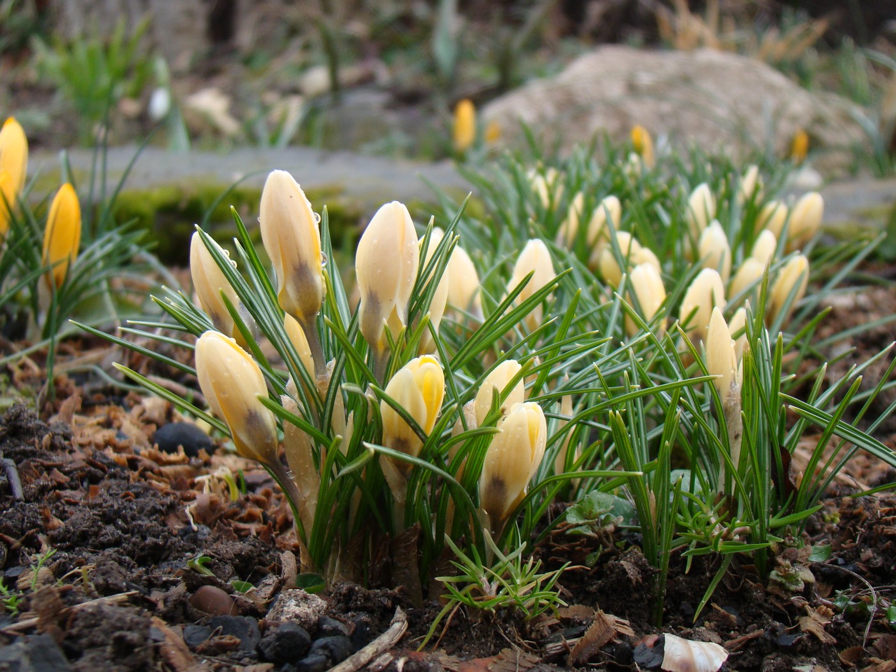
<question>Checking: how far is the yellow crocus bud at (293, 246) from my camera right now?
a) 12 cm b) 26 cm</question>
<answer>b)</answer>
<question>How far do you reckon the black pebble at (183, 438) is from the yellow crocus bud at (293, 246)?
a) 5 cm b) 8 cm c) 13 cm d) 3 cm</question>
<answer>c)</answer>
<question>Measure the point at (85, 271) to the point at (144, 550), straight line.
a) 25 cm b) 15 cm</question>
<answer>b)</answer>
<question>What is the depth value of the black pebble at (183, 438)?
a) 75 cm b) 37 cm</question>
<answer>b)</answer>
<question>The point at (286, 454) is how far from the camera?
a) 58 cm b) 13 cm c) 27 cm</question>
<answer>c)</answer>
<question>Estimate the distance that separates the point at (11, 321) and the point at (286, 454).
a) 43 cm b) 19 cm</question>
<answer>b)</answer>
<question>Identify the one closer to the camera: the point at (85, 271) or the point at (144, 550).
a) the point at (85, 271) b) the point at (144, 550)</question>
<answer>b)</answer>
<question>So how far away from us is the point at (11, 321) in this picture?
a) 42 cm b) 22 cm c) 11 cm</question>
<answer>a)</answer>
